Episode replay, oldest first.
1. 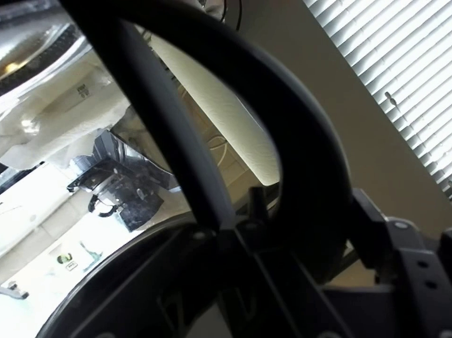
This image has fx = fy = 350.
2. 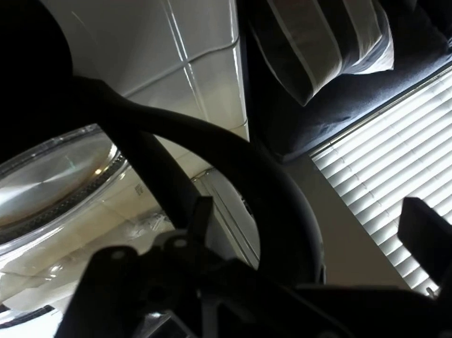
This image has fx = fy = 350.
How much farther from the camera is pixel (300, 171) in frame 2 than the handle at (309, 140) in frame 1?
118 centimeters
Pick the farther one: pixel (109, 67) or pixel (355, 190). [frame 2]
Pixel (355, 190)
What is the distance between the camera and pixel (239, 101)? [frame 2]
41 centimeters
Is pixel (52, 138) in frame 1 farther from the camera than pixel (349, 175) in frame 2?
No
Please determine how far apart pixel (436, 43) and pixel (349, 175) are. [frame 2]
53 centimeters
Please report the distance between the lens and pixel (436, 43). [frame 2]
106 centimeters
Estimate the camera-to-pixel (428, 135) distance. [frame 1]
134 centimeters
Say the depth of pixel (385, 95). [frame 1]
130 centimeters
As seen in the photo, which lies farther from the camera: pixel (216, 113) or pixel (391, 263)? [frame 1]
Pixel (216, 113)
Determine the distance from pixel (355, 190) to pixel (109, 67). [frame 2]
120 centimeters
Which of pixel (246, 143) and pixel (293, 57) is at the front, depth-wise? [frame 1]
Pixel (246, 143)
